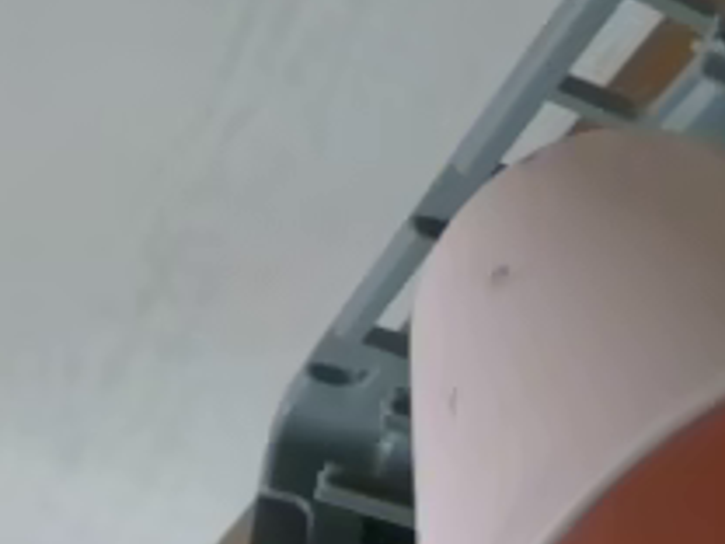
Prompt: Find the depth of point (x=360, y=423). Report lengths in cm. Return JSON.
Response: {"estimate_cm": 44.2}

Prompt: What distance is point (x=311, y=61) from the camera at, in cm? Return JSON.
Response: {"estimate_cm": 52.3}

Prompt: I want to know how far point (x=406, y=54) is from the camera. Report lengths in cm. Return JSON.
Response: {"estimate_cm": 51.2}

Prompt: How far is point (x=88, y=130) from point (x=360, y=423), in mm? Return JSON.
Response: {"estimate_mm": 232}

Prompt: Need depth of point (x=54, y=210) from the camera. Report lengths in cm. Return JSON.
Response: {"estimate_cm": 62.9}

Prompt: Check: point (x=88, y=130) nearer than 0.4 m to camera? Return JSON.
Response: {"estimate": false}

